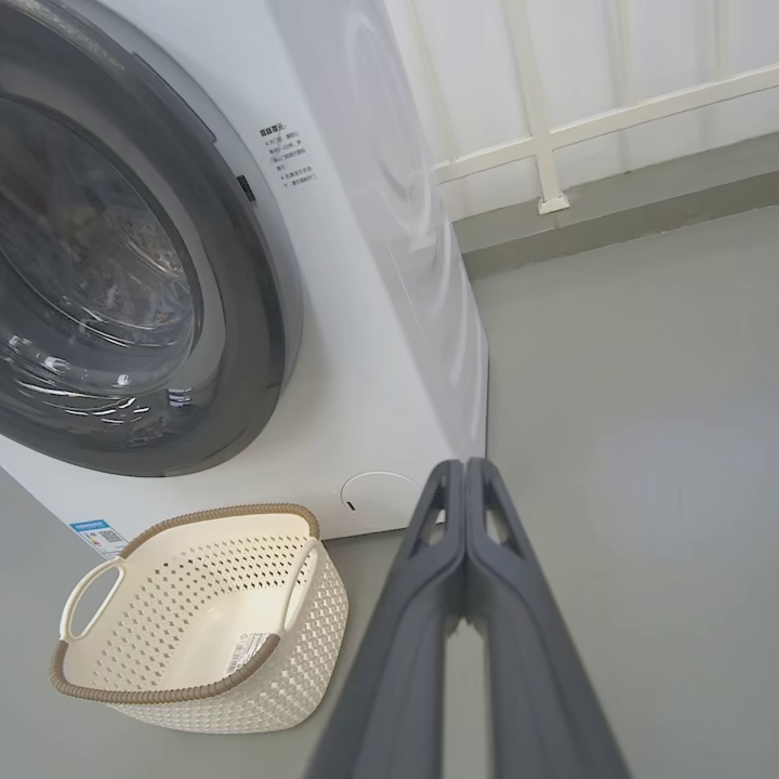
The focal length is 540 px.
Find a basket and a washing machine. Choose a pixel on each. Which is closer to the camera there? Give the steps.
Basket: pixel (205, 647), depth ~ 64.6 cm
Washing machine: pixel (94, 190), depth ~ 47.6 cm
Compare the depths: 47.6 < 64.6
Answer: washing machine
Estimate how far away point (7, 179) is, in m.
0.483
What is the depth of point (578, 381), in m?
0.828
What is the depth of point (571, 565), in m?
0.572
